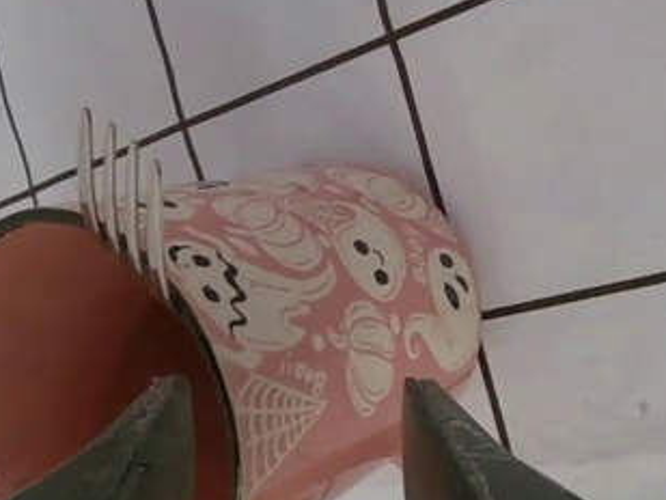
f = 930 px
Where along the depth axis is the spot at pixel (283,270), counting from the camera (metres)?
0.191 metres

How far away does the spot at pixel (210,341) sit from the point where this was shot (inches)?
6.5 inches

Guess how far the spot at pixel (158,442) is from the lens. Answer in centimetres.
11.1 centimetres

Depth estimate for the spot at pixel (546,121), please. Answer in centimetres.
24.5 centimetres

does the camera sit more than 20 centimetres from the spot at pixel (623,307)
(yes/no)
yes

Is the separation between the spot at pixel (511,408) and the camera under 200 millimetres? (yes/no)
no

